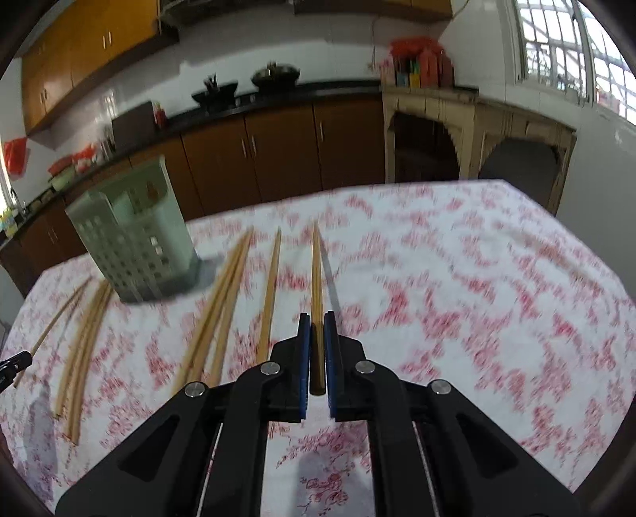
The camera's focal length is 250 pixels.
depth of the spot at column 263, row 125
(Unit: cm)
117.3
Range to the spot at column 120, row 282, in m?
0.226
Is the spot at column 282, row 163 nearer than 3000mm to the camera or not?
yes
